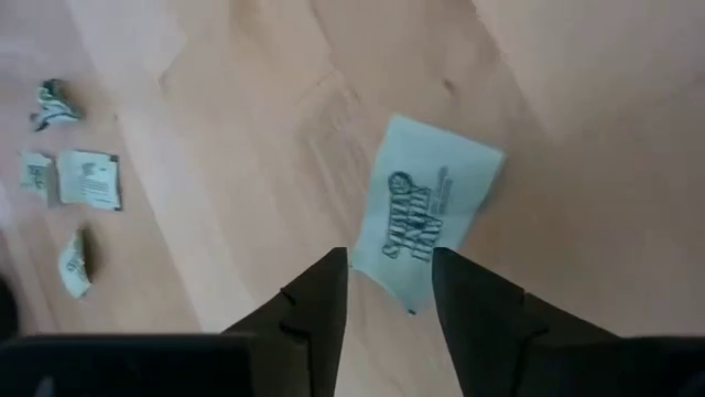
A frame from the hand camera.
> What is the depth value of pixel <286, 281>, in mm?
152 mm
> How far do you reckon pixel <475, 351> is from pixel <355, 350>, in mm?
73 mm
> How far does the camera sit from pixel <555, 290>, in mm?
100 mm
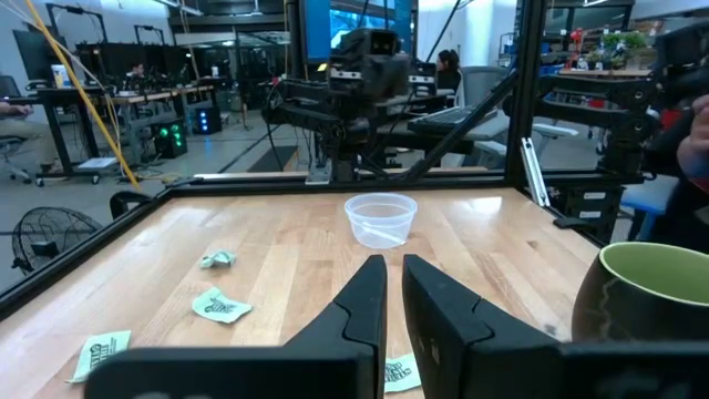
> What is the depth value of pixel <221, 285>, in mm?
440 mm
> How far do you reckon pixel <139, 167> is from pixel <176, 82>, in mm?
1262 mm
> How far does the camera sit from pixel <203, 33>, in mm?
4400 mm
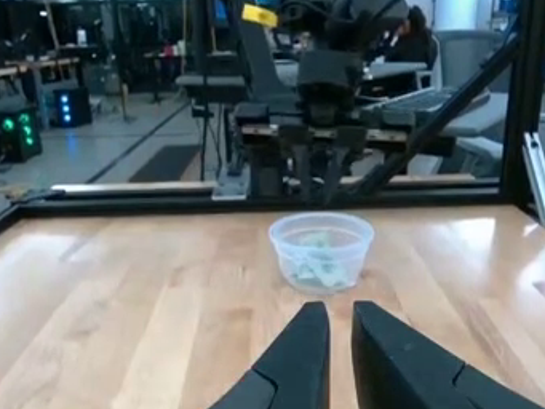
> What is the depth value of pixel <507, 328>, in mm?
437 mm
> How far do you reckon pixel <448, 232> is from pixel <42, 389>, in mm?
490 mm
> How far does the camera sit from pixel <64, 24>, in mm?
4628 mm
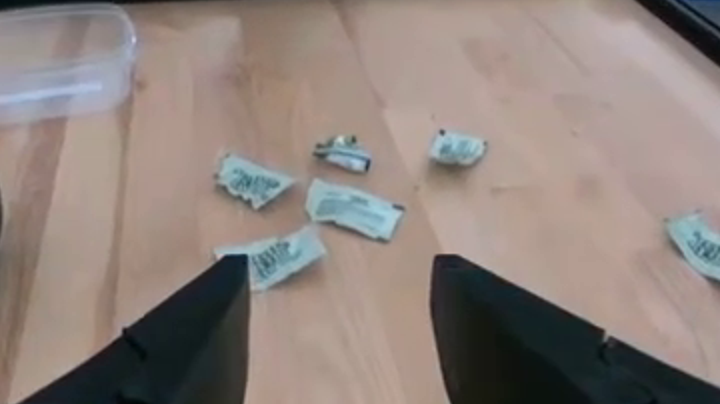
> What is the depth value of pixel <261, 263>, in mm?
367 mm
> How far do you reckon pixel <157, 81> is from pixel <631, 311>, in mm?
367 mm
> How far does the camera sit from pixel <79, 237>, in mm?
372 mm
